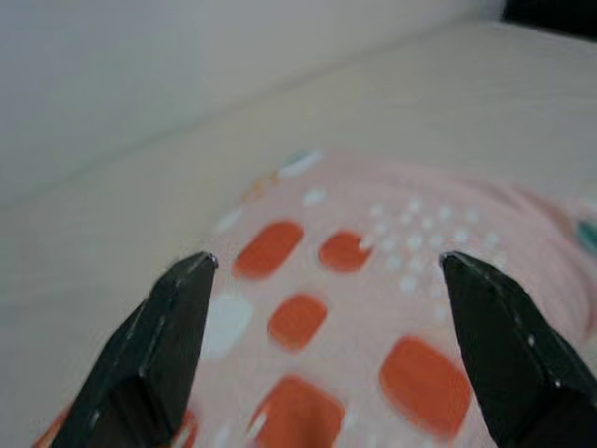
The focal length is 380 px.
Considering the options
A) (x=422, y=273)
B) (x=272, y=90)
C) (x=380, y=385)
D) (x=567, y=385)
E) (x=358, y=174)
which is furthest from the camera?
(x=272, y=90)

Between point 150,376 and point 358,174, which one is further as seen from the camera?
point 358,174

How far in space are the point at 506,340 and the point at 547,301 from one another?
0.277 m

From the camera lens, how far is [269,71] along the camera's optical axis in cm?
82.9

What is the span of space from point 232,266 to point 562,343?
28.2 centimetres

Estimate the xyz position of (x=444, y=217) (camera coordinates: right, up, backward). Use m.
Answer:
(0.129, 0.006, -0.342)

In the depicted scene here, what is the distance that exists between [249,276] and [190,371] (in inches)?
9.04

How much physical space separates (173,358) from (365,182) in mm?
333

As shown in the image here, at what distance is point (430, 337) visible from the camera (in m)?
0.272

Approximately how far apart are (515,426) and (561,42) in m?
1.136

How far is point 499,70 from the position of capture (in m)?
0.858

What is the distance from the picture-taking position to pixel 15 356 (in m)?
0.488

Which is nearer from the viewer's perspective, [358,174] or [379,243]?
[379,243]

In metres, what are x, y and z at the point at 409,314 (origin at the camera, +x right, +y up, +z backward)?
(0.080, -0.067, -0.283)

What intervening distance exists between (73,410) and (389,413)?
0.220 m

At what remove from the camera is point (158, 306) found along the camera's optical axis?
0.255 ft

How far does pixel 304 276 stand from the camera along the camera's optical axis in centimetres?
31.0

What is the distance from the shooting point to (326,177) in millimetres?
412

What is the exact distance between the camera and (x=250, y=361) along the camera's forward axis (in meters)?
0.266

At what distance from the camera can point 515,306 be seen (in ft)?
0.258

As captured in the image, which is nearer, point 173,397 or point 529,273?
point 173,397

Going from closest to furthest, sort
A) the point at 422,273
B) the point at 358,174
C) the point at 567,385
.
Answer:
the point at 567,385, the point at 422,273, the point at 358,174

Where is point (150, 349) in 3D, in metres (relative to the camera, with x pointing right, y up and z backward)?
(-0.028, -0.023, -0.069)
